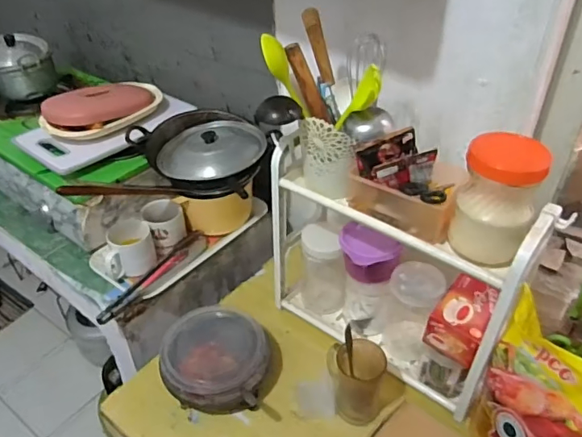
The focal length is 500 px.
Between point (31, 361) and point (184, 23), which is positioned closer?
point (184, 23)

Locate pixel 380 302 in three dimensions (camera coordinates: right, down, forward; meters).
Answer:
(0.166, 0.157, 0.930)

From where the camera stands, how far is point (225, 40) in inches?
43.74

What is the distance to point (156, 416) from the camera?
867mm

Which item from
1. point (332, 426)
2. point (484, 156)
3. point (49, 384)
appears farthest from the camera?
point (49, 384)

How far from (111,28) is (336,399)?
1.133 m

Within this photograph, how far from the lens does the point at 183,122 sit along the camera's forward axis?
3.705 ft

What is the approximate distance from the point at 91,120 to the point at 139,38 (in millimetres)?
368

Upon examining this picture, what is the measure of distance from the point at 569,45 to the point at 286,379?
716 mm

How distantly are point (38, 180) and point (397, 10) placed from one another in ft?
2.673

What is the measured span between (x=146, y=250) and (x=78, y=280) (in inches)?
6.04

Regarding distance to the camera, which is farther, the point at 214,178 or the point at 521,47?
the point at 214,178

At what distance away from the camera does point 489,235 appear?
66.1cm

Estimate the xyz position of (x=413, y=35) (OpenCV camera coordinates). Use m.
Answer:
(0.202, -0.302, 0.826)

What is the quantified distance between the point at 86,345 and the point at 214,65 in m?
1.090

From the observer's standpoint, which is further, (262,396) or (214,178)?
(214,178)

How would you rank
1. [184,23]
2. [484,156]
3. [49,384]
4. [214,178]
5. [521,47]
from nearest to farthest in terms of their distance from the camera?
[484,156] < [521,47] < [214,178] < [184,23] < [49,384]

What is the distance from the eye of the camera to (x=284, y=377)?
2.957 ft

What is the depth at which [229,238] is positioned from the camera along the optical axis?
44.34 inches

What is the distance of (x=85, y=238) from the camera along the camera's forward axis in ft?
3.418

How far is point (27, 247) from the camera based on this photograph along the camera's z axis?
1.138m

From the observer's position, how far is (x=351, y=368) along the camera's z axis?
827 millimetres

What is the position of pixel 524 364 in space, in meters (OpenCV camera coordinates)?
(0.323, 0.202, 0.691)
